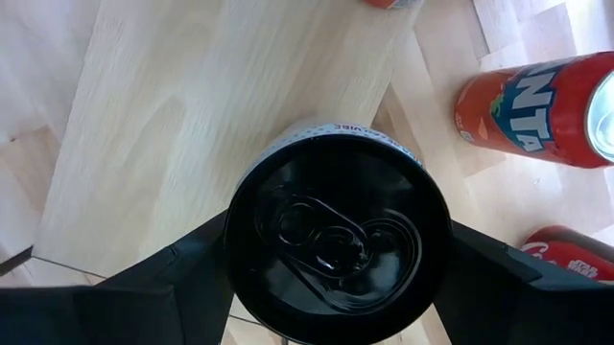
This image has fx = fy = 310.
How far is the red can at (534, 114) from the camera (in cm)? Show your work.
Actual size ~ 5.9 cm
Edge pixels: (534, 64), (534, 156)
Size in the image = 156 - 64 = 92 px
Distance = focal length * actual size / size in the image = 310 * 5.9 / 92 = 19.9 cm
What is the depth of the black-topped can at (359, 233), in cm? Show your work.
Actual size ~ 5.9 cm
Edge pixels: (224, 233), (450, 233)
Size in the image = 450 - 224 = 226 px
Distance = focal length * actual size / size in the image = 310 * 5.9 / 226 = 8.1 cm
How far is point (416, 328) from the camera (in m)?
0.318
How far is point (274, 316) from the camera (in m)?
0.082
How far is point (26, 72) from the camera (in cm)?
24.3
